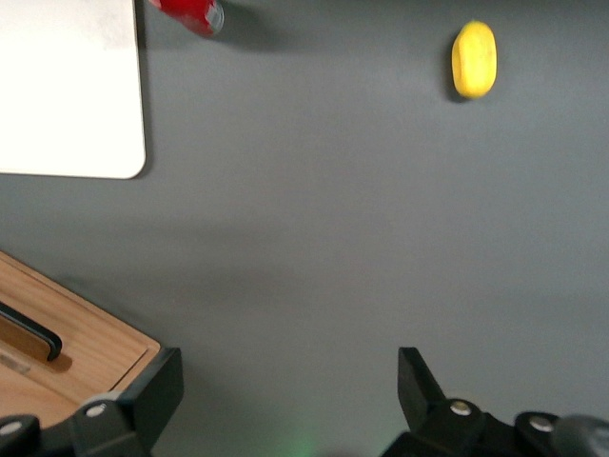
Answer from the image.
Q: Gripper-to-bottle alignment offset, please. No need to be exact. Don't use digits.
A: twelve centimetres to the left; twenty-six centimetres up
Q: Where along the depth axis is the bottle, counting from the camera? No need to be exact. Don't use digits.
A: forty-two centimetres
